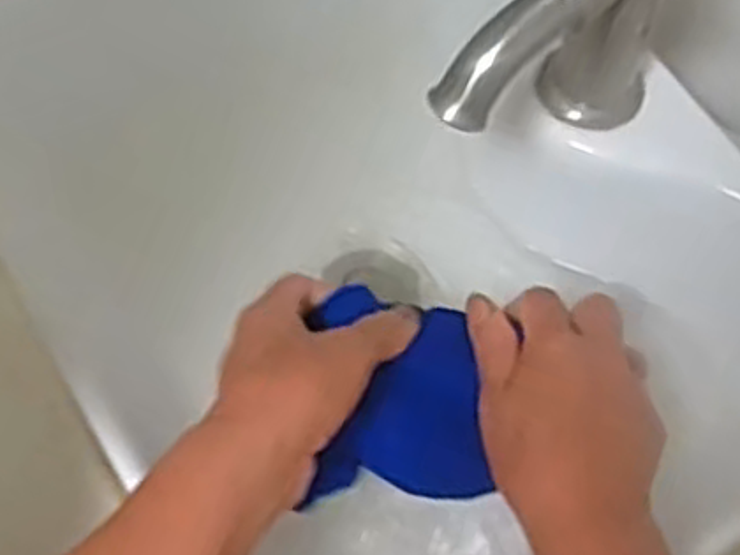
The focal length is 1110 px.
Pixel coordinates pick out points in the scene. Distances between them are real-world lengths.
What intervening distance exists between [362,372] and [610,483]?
0.369 ft

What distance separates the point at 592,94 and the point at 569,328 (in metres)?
0.148

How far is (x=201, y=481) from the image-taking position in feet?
1.309

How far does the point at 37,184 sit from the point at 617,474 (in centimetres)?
34.5

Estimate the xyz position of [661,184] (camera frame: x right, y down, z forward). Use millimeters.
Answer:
(167, -54, 649)

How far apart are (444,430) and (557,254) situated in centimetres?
19.9

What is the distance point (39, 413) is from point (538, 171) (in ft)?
1.105

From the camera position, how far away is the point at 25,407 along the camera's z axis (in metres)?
0.669

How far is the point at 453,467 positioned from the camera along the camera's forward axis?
51.1 cm

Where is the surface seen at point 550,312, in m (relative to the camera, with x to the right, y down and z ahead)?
(0.086, 0.017, 0.541)

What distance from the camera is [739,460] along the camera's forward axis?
60.4 cm

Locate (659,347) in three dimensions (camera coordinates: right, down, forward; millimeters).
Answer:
(166, 40, 647)

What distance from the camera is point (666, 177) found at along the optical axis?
2.126ft

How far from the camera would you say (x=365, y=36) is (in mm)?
664

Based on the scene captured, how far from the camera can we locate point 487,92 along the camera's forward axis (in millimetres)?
501

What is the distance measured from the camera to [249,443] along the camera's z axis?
0.410 metres

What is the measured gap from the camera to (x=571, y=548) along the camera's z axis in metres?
0.453
